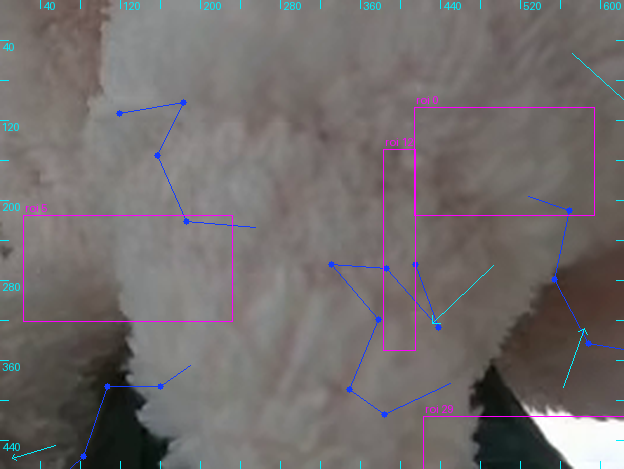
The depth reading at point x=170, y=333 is 6.1 cm.
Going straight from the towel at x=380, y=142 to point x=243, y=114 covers 0.9 cm.
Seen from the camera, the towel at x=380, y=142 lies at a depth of 6.4 cm.
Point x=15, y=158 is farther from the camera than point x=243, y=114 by 2.1 cm.
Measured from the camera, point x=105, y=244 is 7.3 cm away.
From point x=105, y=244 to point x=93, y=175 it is 0.6 cm.
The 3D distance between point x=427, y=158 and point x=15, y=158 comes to 4.1 cm.
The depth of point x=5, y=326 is 7.2 cm.
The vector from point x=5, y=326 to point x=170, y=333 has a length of 1.9 cm.
